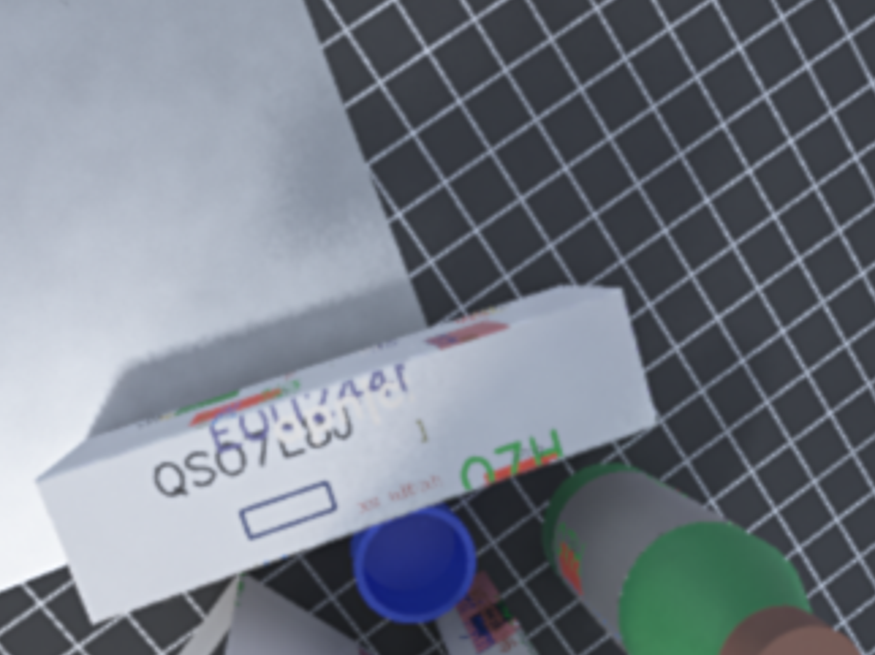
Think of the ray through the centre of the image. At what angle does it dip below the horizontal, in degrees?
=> approx. 81°
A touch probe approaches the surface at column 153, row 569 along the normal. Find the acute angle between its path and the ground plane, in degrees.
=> approx. 90°
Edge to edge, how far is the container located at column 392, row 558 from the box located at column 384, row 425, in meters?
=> approx. 0.006 metres
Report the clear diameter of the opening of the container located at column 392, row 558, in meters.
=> approx. 0.033 metres
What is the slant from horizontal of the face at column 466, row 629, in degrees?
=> approx. 90°
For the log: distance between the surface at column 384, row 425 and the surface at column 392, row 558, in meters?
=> approx. 0.075 metres
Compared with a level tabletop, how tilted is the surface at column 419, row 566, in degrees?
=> approx. 1°
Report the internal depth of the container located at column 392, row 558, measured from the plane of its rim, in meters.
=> approx. 0.022 metres
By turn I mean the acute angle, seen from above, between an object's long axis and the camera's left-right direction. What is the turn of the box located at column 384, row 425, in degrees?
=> approx. 17°
